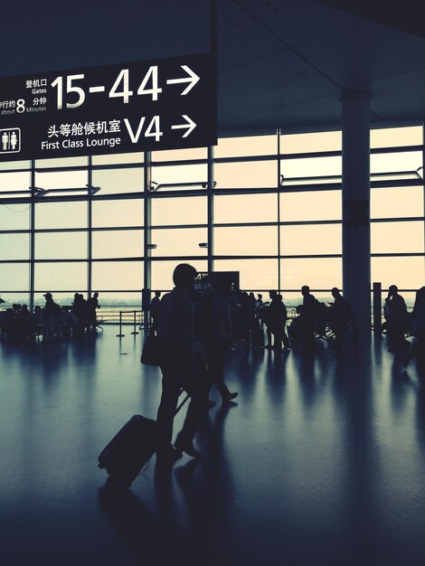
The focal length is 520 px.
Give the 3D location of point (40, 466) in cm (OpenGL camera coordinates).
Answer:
(-134, -142, -406)

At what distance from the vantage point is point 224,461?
4.19 m

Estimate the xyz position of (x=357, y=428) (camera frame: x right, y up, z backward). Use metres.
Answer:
(1.45, -1.45, -5.21)

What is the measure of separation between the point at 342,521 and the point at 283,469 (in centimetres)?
94

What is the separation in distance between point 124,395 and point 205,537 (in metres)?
4.27

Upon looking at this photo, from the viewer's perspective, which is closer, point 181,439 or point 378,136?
point 181,439

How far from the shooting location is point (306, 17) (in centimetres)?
1205

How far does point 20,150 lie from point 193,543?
15.6ft

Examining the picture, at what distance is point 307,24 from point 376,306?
30.0 feet

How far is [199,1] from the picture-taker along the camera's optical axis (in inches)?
447

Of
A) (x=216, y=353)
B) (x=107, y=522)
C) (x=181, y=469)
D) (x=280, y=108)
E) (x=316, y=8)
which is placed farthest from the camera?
(x=280, y=108)

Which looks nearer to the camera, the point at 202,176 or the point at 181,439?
the point at 181,439

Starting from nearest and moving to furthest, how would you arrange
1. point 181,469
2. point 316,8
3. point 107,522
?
point 107,522, point 181,469, point 316,8

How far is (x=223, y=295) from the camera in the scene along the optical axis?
651 centimetres

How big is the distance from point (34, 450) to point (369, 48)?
13.1m

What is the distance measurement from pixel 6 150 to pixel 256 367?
5888 millimetres

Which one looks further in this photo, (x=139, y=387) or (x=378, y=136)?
(x=378, y=136)

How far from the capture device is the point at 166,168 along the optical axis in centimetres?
2094

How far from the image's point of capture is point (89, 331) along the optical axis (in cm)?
1902

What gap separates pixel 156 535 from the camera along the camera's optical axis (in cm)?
286

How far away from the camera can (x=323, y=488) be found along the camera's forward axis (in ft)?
11.7

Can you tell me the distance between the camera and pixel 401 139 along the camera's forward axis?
19.4 metres

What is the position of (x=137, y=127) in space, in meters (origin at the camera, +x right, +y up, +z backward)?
(-0.78, 1.63, -5.46)
